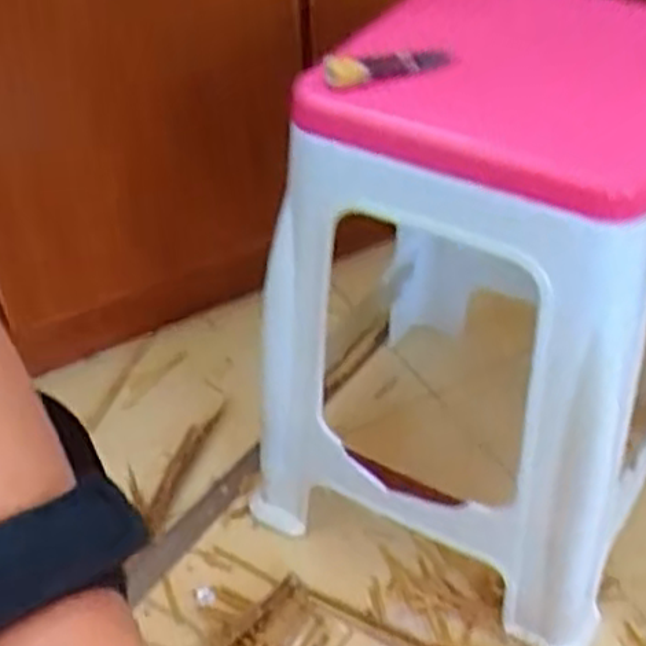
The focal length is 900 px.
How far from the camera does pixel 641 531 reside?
0.854m

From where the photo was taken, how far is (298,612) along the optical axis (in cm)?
80.3

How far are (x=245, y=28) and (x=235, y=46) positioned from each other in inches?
1.39

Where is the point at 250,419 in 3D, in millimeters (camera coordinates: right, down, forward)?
(-78, 105, 969)

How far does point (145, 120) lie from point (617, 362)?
0.742 m

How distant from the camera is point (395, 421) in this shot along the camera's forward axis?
3.134 feet

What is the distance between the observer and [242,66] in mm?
1125

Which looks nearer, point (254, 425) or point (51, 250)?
point (254, 425)

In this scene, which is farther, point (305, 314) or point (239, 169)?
point (239, 169)

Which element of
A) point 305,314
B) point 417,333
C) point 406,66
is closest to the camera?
point 406,66

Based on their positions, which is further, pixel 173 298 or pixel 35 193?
pixel 35 193

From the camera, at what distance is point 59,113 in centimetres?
110.9

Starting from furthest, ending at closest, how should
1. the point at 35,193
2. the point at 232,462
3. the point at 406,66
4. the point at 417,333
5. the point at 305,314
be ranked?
the point at 35,193
the point at 417,333
the point at 232,462
the point at 305,314
the point at 406,66

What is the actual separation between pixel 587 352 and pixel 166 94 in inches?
27.41

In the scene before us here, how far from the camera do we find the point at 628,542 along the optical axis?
848 millimetres

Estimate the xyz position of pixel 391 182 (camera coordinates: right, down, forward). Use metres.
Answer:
(0.045, -0.093, 0.605)

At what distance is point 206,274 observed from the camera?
102.6 cm

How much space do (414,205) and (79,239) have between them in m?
0.859

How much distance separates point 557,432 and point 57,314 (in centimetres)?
54.7

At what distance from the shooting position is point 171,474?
3.039ft

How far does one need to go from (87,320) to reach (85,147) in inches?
12.18

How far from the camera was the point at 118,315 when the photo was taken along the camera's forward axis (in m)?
1.004

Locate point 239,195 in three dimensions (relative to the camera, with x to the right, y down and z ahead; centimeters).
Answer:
(-12.3, -18.7, 135.0)
